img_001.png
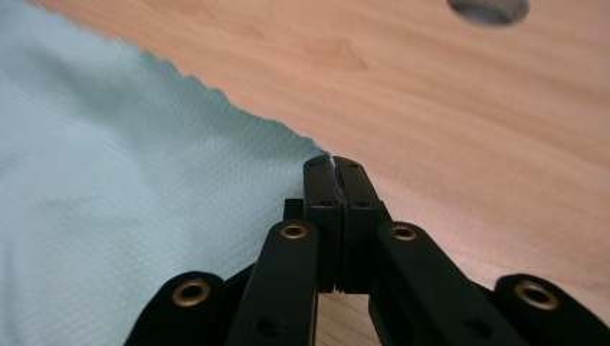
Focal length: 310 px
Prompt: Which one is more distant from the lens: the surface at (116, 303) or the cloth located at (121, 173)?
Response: cloth located at (121, 173)

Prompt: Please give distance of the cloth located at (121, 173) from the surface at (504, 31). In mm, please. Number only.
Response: 225

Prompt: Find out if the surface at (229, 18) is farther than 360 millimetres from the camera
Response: No.

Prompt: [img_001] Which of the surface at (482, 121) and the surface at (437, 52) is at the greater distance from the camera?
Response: surface at (437, 52)

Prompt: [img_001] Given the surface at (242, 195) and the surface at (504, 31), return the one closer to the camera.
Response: surface at (242, 195)

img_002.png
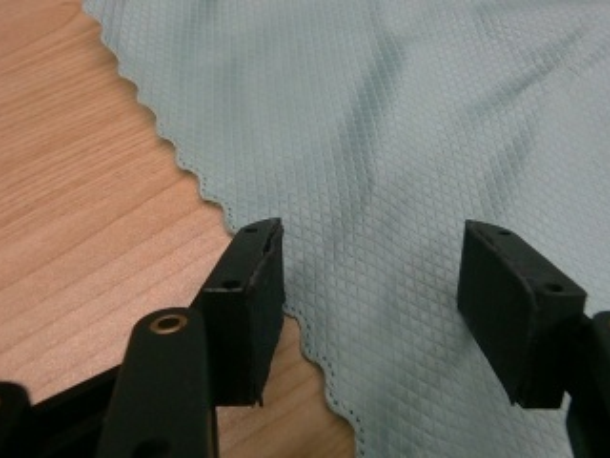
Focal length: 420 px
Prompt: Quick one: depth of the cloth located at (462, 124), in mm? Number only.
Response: 135

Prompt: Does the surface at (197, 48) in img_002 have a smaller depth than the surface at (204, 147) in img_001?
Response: No.

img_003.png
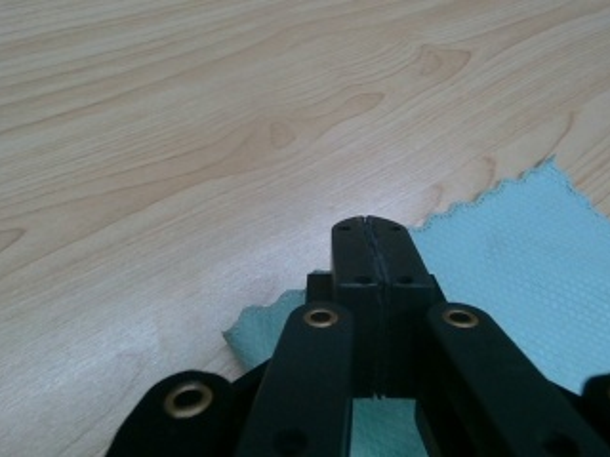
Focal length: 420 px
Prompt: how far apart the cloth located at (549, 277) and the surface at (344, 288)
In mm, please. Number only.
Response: 121

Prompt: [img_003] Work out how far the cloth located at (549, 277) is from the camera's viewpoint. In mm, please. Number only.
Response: 162

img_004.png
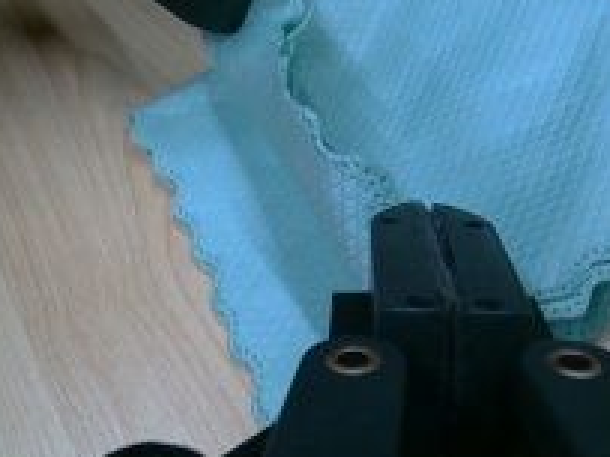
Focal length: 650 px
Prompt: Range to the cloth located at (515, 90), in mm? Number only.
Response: 146

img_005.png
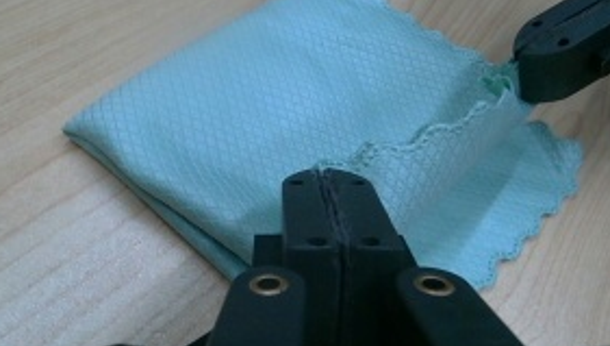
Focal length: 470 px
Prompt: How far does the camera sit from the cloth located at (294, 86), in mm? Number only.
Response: 158

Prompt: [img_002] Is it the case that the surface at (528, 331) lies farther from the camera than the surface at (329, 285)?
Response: No.

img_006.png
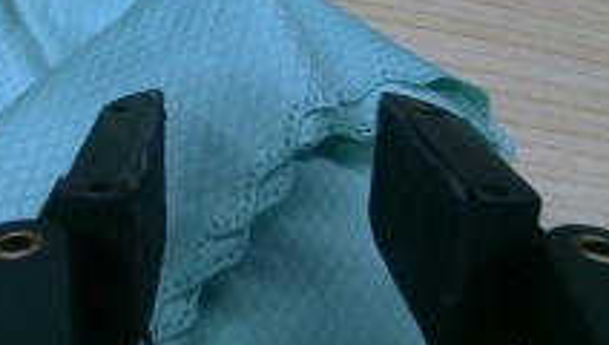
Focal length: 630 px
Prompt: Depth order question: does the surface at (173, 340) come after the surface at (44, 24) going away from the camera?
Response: No.

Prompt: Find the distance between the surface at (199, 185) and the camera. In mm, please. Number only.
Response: 106

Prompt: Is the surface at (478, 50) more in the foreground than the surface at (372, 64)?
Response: No.

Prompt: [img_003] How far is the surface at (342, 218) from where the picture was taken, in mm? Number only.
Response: 167

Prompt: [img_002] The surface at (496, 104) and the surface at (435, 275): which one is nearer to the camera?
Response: surface at (435, 275)

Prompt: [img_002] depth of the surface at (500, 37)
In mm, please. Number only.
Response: 154

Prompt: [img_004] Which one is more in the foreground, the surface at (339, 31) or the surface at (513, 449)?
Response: surface at (513, 449)

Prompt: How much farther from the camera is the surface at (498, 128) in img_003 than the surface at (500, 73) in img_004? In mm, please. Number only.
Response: 48

